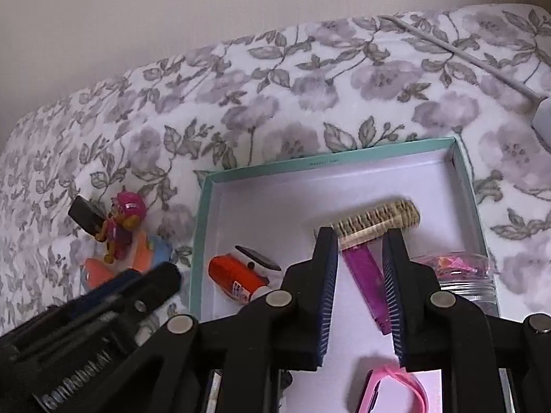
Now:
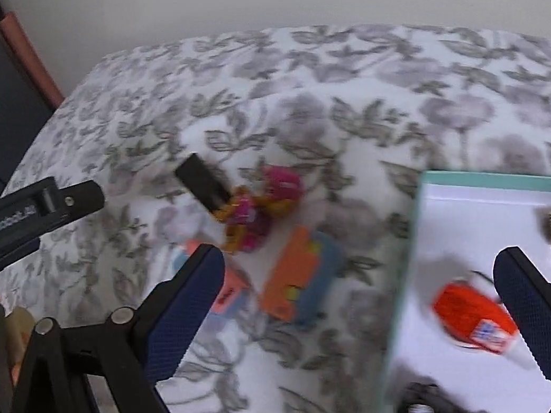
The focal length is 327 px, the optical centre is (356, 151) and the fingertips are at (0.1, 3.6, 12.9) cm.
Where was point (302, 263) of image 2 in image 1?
[142, 261]
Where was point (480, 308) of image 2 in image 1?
[232, 273]
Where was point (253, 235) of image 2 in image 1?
[121, 246]
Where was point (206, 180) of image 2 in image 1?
[87, 214]
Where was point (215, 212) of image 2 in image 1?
[96, 236]
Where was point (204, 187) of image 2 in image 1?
[86, 219]
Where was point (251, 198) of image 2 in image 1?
[113, 220]
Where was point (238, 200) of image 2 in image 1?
[106, 223]
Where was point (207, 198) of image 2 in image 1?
[90, 226]
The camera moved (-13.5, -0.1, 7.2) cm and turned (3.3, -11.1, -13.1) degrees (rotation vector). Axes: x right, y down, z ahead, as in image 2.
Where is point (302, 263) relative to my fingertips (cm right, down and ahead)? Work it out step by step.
Same point in image 1: (142, 261)
Lens distortion: too large to triangulate
Estimated depth ≈ 21.2 cm
Right of the camera ≈ -3.7 cm
Down from the camera ≈ 7.6 cm
Offset = (right, down, depth) − fingertips = (-3.7, 7.6, 21.2) − (0.1, 3.6, 12.9) = (-3.8, 4.0, 8.3) cm
Between the fingers? no
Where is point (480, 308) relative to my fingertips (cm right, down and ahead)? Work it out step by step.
Same point in image 1: (232, 273)
Lens distortion: too large to triangulate
Estimated depth ≈ 15.2 cm
Right of the camera ≈ 6.7 cm
Down from the camera ≈ 8.4 cm
Offset = (right, down, depth) − fingertips = (6.7, 8.4, 15.2) − (0.1, 3.6, 12.9) = (6.6, 4.8, 2.3) cm
Between the fingers? no
